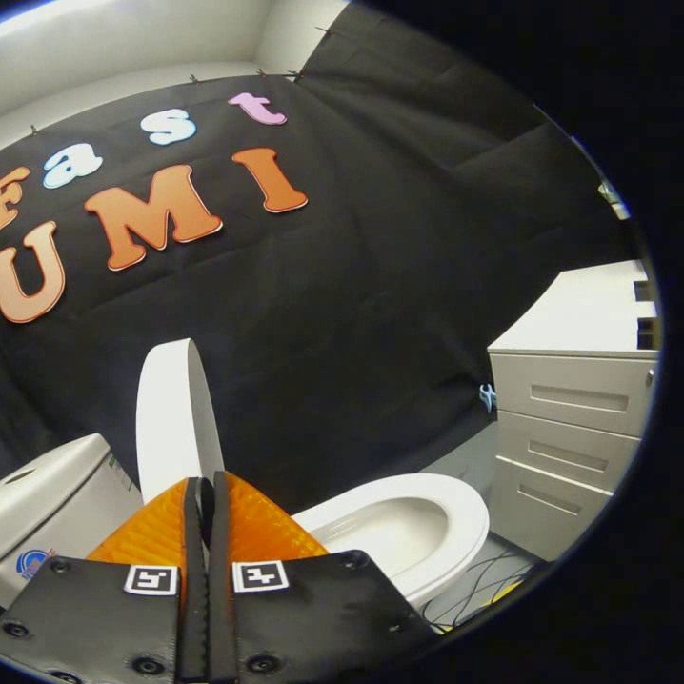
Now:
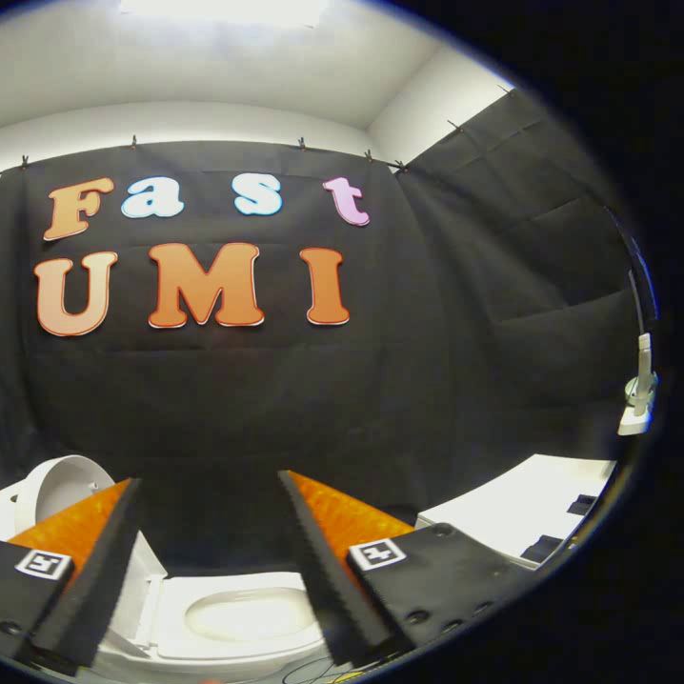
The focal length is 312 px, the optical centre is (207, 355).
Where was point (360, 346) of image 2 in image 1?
[331, 221]
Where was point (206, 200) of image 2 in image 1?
[122, 147]
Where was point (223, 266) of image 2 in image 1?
[161, 191]
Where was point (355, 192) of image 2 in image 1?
[262, 101]
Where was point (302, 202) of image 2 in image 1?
[215, 120]
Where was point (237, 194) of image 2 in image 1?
[150, 132]
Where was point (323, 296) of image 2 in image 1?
[272, 187]
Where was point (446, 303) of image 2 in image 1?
[397, 168]
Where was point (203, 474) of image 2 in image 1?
[236, 405]
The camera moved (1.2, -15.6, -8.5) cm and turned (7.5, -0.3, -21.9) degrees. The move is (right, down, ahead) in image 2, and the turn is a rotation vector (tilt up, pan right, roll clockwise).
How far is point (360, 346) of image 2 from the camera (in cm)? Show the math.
In image 1: (331, 221)
Lens distortion: too large to triangulate
Estimated depth ≈ 109.1 cm
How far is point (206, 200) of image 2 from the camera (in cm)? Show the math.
In image 1: (122, 147)
Lens distortion: too large to triangulate
Estimated depth ≈ 113.1 cm
